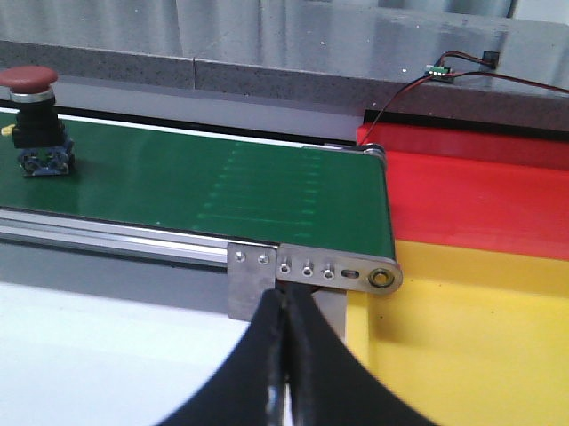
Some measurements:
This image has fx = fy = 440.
[request] Horizontal alignment with the green conveyor belt near 135,177 requires moving which way, left or right? Answer in JSON.
[reply] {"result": "left"}
[request] How big is the sideways gap from the hand to the yellow tray near 468,342, and which way in mm? Answer in JSON. Use signs: + is right.
[reply] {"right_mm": 128}
[request] Would a 400 mm advance of the TCP along its approach vector fall short of the green conveyor belt near 135,177? Answer in JSON.
[reply] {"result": false}
[request] What left-right and up-down translation of the end effector aligns it with the red button near 30,79, leaving depth alone in mm? Answer in JSON. Use signs: + is right and up.
[reply] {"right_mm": -180, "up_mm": 43}
